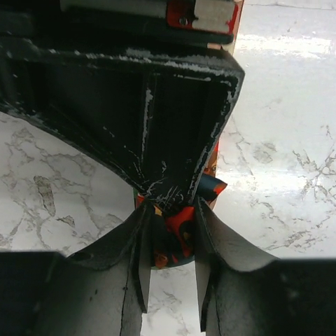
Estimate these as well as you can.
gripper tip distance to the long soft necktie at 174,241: 2.2 centimetres
